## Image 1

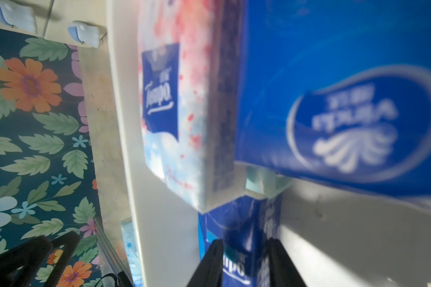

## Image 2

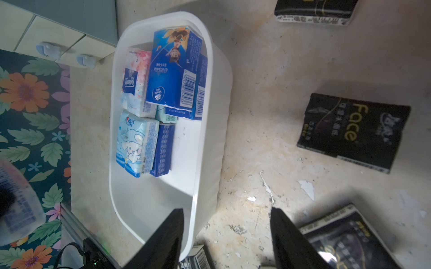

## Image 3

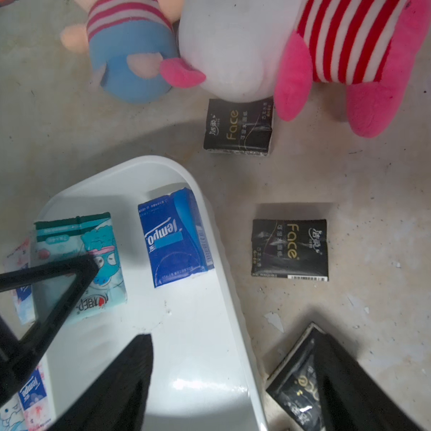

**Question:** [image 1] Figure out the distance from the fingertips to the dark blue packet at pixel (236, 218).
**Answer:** approximately 0.021 m

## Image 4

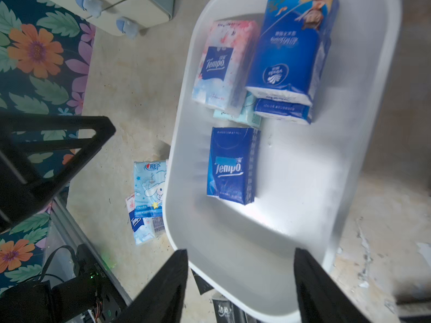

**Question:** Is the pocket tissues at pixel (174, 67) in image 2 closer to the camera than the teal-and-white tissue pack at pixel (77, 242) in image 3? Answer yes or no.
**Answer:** yes

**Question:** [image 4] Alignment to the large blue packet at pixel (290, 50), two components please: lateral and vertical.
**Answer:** 0.040 m right, 0.092 m up

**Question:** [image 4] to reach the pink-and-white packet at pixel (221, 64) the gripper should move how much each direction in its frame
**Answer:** 0.011 m left, 0.084 m up, 0.114 m forward

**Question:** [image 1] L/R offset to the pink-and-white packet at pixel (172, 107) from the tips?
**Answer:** 0.022 m left

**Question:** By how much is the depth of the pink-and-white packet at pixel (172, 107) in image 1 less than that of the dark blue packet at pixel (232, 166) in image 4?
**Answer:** 0.132 m

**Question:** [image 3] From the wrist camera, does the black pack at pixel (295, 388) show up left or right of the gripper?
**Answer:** right

